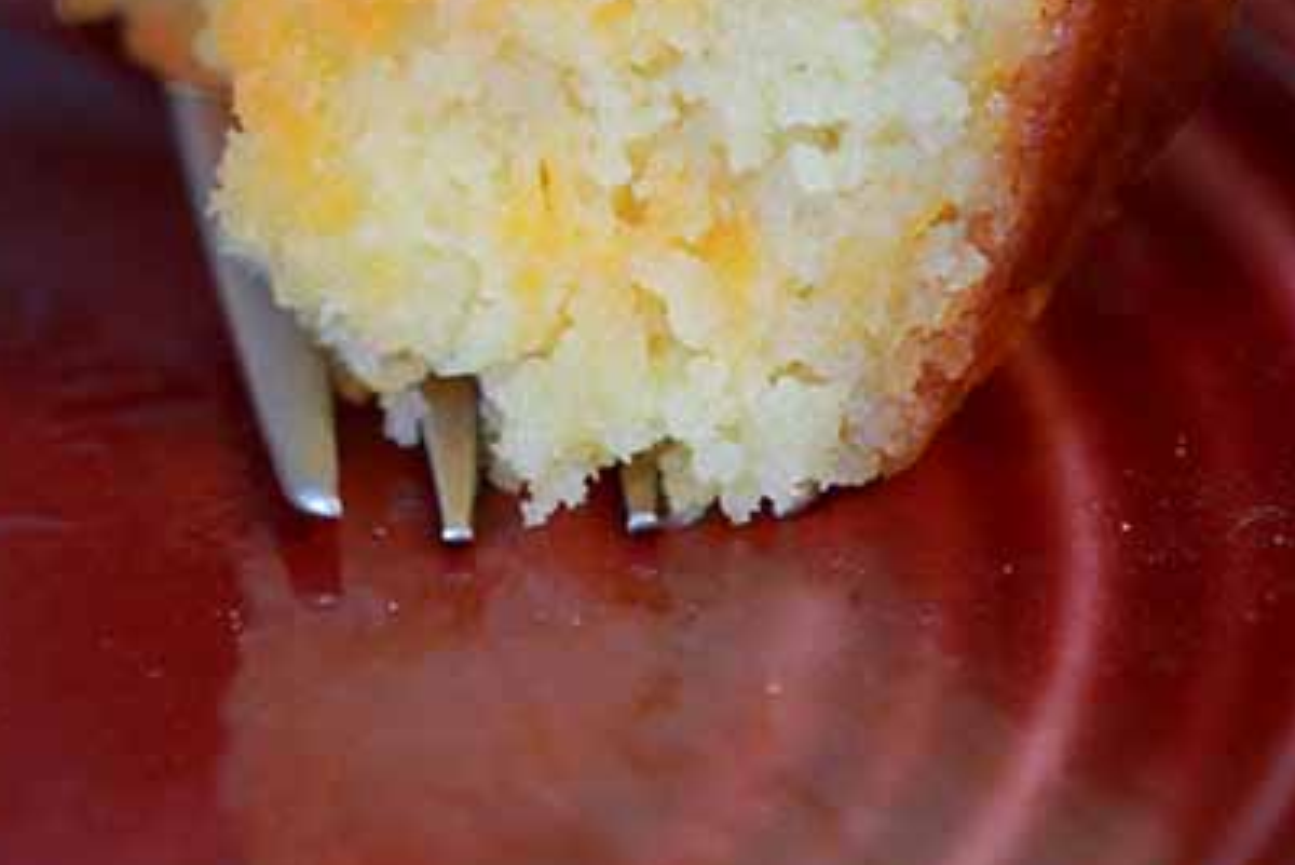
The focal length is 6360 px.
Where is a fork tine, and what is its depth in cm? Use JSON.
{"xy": [263, 335], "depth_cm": 27.3}
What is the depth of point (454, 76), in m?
0.269
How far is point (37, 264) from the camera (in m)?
0.285
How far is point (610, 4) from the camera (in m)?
0.267
